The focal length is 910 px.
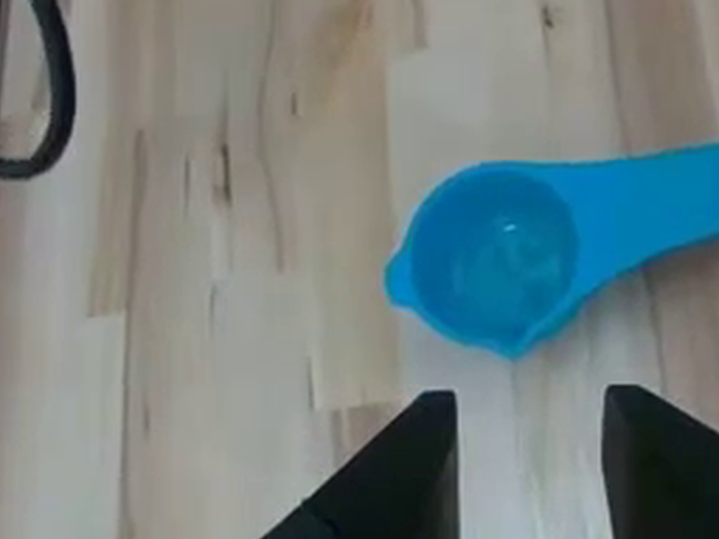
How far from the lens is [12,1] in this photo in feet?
1.69

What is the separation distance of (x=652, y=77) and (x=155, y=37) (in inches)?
9.77

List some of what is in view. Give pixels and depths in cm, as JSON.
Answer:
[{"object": "light blue measuring cup", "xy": [554, 254], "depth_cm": 31.6}]

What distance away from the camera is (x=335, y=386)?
364 mm

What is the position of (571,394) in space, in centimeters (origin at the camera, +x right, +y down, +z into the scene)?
(7.7, 4.5, 32.2)

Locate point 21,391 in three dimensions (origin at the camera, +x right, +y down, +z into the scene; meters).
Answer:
(-0.154, 0.056, 0.433)

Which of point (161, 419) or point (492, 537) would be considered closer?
point (492, 537)

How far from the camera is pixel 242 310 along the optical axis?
15.49 inches

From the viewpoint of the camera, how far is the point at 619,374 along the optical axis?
317 mm

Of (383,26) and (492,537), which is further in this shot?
(383,26)

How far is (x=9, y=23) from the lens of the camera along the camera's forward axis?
511 millimetres

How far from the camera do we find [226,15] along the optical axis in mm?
446

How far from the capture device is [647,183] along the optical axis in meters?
0.30

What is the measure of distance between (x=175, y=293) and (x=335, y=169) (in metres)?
0.09

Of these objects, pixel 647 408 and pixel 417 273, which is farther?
pixel 417 273

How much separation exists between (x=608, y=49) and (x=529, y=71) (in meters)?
0.03

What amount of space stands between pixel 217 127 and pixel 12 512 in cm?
19.4

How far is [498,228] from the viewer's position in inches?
13.12
